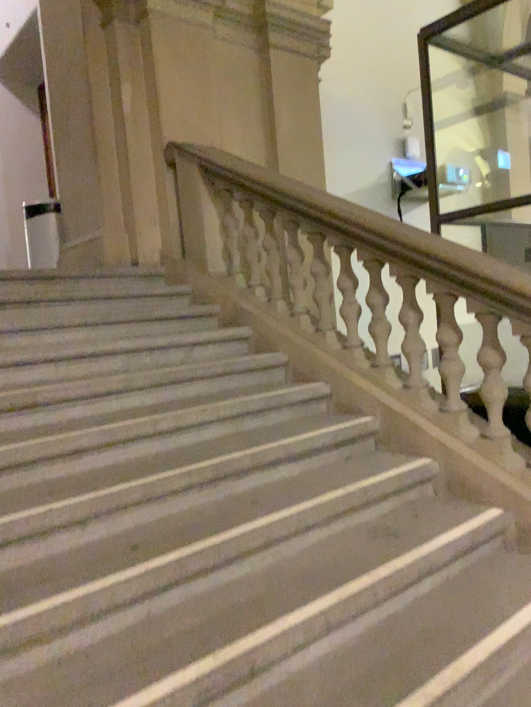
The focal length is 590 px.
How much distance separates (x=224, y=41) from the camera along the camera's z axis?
15.0 feet

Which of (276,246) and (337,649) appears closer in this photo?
(337,649)

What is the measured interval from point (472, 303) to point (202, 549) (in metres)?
1.51

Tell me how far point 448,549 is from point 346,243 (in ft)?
5.20

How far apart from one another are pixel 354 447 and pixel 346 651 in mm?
1090

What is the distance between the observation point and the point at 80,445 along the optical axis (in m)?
2.23

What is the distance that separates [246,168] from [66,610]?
8.87 ft

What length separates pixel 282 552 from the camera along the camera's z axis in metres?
2.03

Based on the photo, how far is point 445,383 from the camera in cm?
269

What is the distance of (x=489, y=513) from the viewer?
7.33 feet

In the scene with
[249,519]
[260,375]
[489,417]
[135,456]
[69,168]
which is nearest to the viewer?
[249,519]

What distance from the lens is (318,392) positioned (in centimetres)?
296

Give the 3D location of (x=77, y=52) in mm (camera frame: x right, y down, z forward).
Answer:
(-1382, -2173, 4348)

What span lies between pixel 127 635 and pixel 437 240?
1.99m

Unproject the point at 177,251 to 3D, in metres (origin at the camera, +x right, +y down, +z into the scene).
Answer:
(-0.62, -0.67, 4.17)

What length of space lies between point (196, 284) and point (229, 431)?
1.61 meters

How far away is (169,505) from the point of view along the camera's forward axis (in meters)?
2.03

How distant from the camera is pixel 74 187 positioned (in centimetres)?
459

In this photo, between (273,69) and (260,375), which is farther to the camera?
(273,69)

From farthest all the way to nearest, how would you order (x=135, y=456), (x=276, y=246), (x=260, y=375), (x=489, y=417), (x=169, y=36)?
(x=169, y=36) → (x=276, y=246) → (x=260, y=375) → (x=489, y=417) → (x=135, y=456)

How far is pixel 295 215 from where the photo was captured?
3.33m

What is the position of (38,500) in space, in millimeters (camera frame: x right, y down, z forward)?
(-728, 498, 1898)

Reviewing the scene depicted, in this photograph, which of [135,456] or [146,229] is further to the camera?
[146,229]
